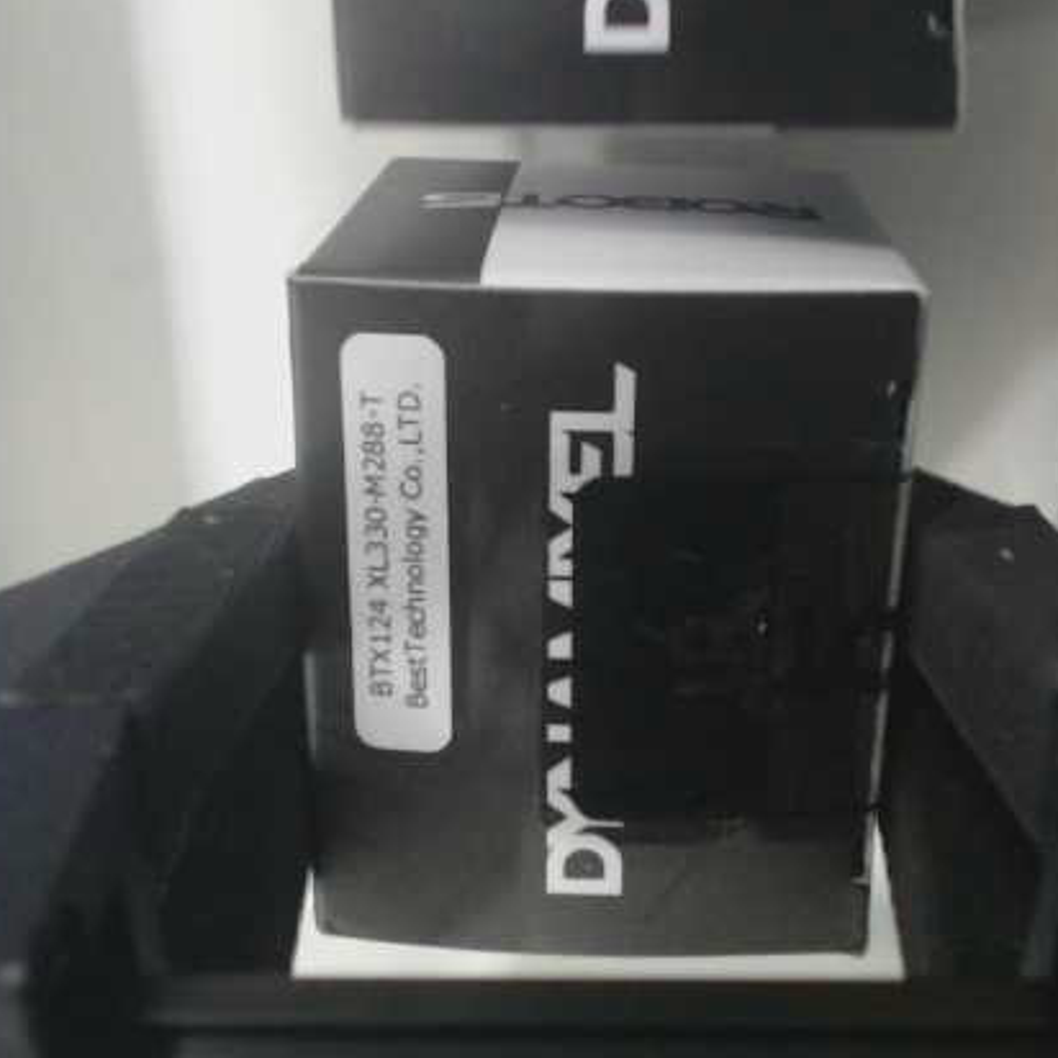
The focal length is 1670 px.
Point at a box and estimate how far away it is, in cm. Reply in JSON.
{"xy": [607, 396], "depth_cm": 12.0}
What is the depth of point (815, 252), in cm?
12.4
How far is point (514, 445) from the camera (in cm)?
12.2
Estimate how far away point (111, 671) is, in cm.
9.9
